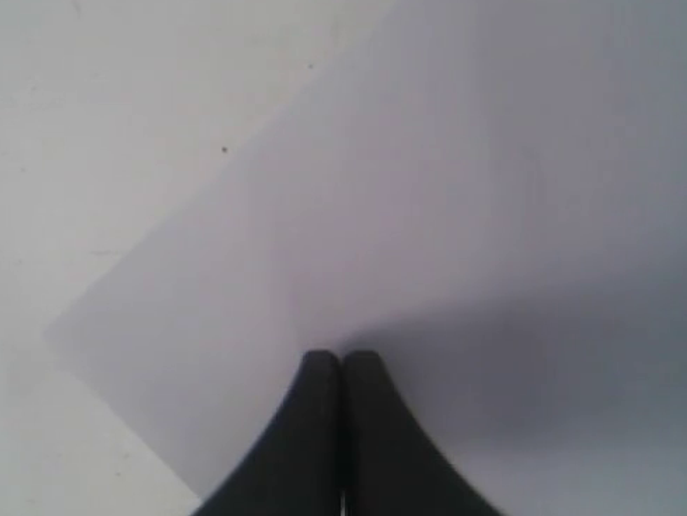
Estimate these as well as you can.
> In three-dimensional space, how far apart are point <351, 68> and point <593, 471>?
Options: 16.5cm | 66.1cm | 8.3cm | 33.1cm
8.3cm
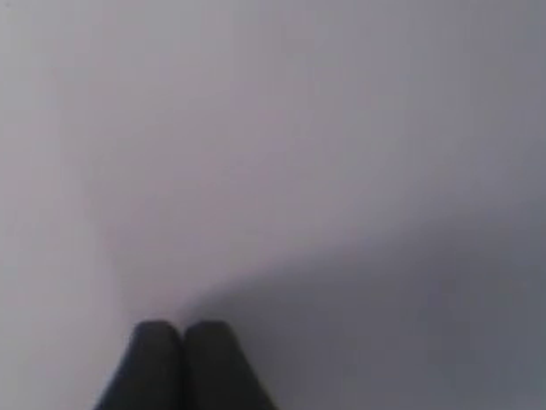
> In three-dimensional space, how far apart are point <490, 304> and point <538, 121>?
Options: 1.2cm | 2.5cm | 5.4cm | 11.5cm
2.5cm
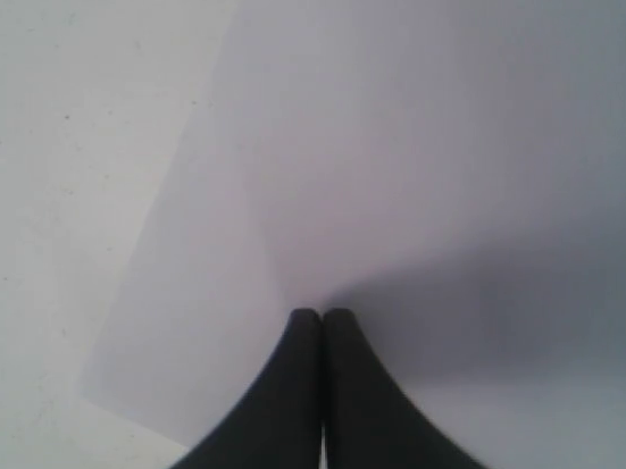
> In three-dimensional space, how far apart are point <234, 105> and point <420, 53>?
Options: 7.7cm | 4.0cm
4.0cm
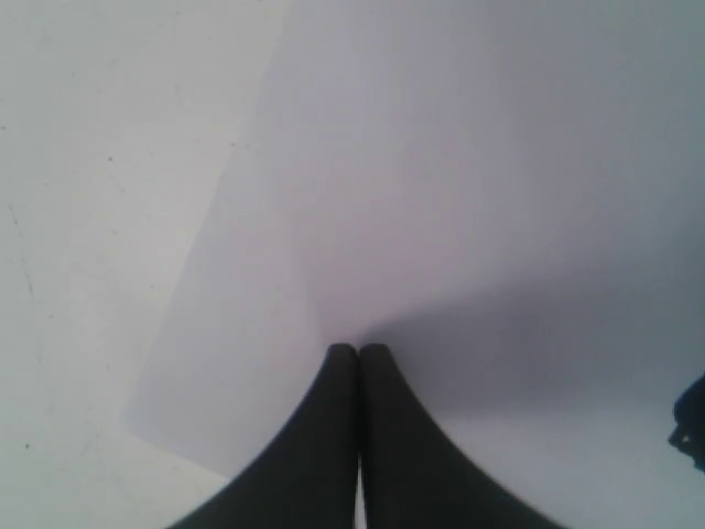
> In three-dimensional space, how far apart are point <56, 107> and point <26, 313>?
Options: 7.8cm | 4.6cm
4.6cm
